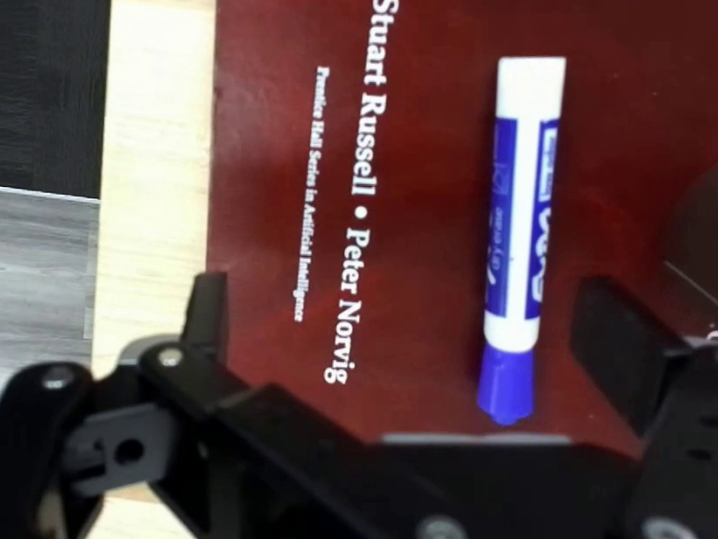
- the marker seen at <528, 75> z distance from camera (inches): 7.5
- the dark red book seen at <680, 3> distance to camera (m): 0.196
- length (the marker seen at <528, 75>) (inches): 4.9
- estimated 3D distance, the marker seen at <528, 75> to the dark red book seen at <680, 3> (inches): 2.1
